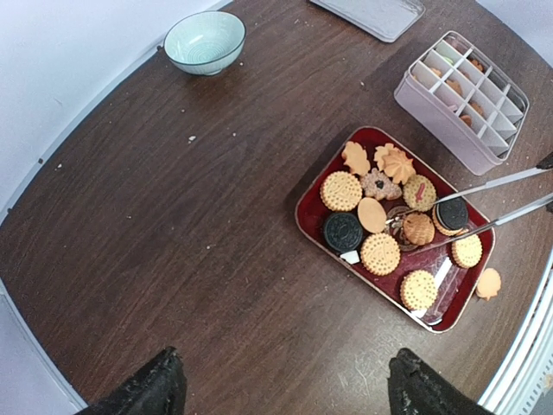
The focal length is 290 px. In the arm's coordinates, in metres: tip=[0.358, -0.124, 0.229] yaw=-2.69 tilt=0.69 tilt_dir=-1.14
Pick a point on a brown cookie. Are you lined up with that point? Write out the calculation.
Brown cookie: at (377, 186)
Where the gripper would land, going straight down: (283, 317)
Error right in the picture ≈ 0.110 m
Error up in the picture ≈ 0.149 m
Picture right, in the arm's axes = (cos(yaw), sin(yaw)) = (cos(-2.69), sin(-2.69)) = (-0.900, -0.436)
Picture up, in the arm's axes = (-sin(yaw), cos(yaw)) = (0.436, -0.900)
Move = error right × picture right + error up × picture up = 0.110 × (-0.900, -0.436) + 0.149 × (0.436, -0.900) = (-0.034, -0.182) m
New position = tip + move = (0.358, -0.124) + (-0.034, -0.182) = (0.324, -0.306) m
Length of the move = √((-0.034)² + (-0.182)²) = 0.185 m
Lined up (within 0.02 m)? 0.185 ≥ 0.02, so no
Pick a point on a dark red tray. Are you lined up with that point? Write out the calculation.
Dark red tray: at (455, 290)
Where the gripper would land, going straight down: (283, 317)
Error right in the picture ≈ 0.218 m
Error up in the picture ≈ 0.021 m
Picture right, in the arm's axes = (cos(yaw), sin(yaw)) = (cos(-2.69), sin(-2.69)) = (-0.900, -0.436)
Picture up, in the arm's axes = (-sin(yaw), cos(yaw)) = (0.436, -0.900)
Move = error right × picture right + error up × picture up = 0.218 × (-0.900, -0.436) + 0.021 × (0.436, -0.900) = (-0.187, -0.114) m
New position = tip + move = (0.358, -0.124) + (-0.187, -0.114) = (0.171, -0.238) m
Length of the move = √((-0.187)² + (-0.114)²) = 0.219 m
Lined up (within 0.02 m)? 0.219 ≥ 0.02, so no
